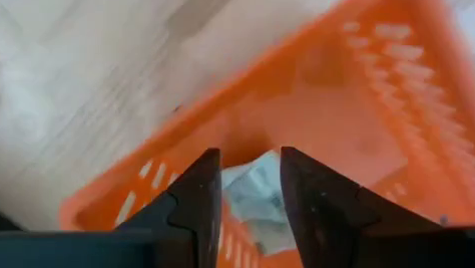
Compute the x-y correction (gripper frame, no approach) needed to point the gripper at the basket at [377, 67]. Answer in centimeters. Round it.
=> 5 cm to the right, 2 cm up
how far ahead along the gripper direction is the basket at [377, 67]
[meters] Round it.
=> 0.03 m
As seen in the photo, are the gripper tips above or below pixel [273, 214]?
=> above
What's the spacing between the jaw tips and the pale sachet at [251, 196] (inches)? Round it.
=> 1 in
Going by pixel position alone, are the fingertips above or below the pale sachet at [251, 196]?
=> above
